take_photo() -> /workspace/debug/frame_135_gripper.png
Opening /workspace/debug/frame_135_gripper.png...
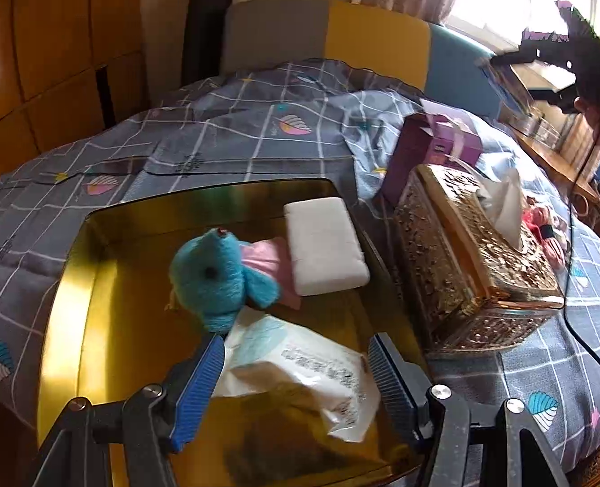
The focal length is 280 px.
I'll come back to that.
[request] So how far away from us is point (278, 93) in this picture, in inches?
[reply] 24.0 inches
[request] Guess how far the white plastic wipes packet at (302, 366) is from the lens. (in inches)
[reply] 6.2 inches
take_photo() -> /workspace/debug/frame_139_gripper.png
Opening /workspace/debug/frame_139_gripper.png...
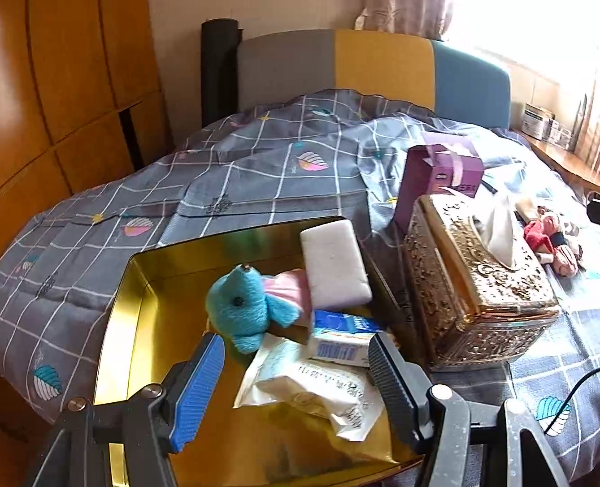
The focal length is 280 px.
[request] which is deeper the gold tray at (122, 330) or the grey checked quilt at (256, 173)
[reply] The grey checked quilt
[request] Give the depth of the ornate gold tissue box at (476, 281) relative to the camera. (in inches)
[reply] 7.0 inches
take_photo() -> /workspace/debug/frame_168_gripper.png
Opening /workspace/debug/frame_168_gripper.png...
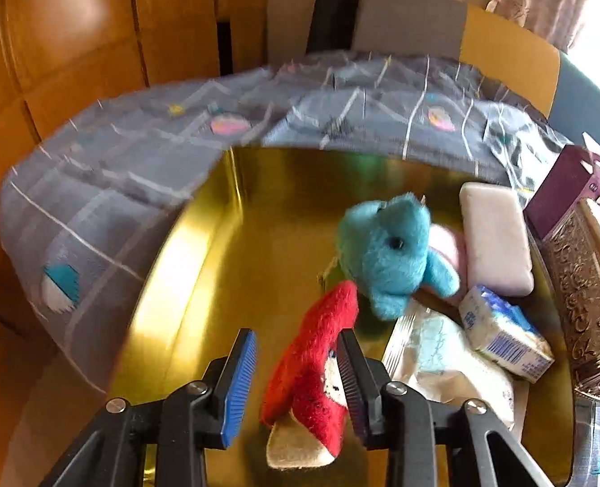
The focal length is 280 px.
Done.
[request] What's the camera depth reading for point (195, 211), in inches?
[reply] 7.7 inches
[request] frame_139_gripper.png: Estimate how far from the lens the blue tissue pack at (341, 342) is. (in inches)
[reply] 8.0 inches
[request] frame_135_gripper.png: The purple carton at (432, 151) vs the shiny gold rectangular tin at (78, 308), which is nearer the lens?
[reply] The shiny gold rectangular tin
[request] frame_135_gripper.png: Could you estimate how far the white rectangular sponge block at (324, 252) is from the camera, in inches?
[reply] 9.0 inches
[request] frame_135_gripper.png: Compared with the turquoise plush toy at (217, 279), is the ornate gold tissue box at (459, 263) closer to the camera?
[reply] Yes
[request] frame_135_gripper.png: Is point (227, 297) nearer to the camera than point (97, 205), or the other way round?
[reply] Point (227, 297)
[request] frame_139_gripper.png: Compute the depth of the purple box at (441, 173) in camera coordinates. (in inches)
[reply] 11.9 inches
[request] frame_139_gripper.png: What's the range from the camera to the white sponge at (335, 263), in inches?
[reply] 10.8 inches
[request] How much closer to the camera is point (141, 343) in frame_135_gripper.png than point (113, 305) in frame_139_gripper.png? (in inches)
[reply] 1.6 inches
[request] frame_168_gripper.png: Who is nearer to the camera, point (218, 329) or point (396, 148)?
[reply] Point (218, 329)
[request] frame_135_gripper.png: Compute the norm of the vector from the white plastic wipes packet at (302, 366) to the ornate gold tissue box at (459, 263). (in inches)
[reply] 5.1 inches
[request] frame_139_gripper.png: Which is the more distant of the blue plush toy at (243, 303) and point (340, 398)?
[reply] The blue plush toy at (243, 303)
